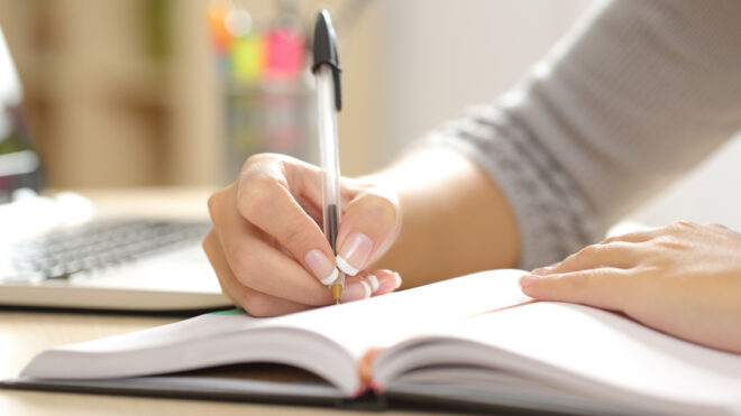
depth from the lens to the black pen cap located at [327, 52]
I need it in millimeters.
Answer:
Approximately 631 mm.
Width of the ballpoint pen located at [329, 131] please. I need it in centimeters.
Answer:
Something like 0.9 cm.
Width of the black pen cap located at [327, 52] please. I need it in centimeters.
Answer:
Close to 1.2 cm.
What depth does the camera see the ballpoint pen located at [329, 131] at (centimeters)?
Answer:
Its depth is about 63.3 cm.
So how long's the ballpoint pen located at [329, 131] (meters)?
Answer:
around 0.158 m
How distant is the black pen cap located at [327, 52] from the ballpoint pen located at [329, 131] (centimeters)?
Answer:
~4.3 cm
